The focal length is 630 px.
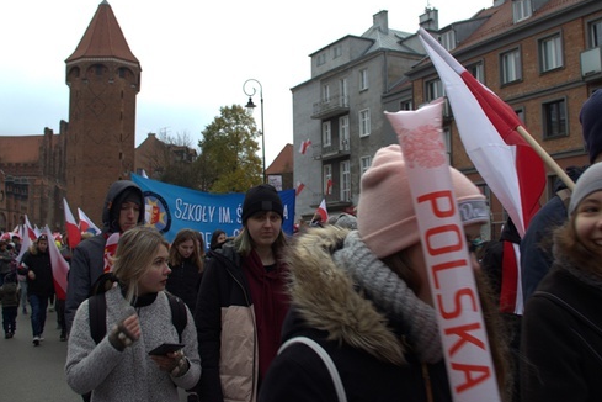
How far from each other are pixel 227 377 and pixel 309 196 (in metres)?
42.4

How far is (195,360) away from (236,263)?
1.95 feet

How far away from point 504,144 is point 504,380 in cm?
239

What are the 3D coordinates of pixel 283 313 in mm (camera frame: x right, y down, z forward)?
(-101, 666, 3714)

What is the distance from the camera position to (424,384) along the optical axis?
5.00 feet

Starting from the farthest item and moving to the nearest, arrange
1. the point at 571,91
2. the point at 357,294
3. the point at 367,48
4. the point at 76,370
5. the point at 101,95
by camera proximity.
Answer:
the point at 101,95 → the point at 367,48 → the point at 571,91 → the point at 76,370 → the point at 357,294

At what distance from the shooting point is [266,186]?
4.17 meters

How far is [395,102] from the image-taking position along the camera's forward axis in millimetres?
38240

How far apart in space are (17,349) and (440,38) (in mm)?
27828

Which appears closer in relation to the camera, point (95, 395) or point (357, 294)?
point (357, 294)

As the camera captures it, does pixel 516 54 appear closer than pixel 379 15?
Yes

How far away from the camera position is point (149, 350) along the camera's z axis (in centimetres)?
337

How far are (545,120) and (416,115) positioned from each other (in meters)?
28.7

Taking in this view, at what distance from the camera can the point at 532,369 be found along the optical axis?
1808 millimetres

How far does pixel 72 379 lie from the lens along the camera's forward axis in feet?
10.5

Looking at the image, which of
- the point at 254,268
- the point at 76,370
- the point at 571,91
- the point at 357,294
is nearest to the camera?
the point at 357,294

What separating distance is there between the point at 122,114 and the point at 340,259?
3235 inches

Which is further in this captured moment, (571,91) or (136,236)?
(571,91)

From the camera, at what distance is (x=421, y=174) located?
1361 millimetres

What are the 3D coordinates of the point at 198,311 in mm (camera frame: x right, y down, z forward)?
(-589, 636, 3652)

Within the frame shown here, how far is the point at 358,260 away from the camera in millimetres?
1572

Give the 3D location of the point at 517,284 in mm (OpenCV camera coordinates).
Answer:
(1438, 551, 4098)

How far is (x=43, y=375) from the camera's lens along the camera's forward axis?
32.3ft
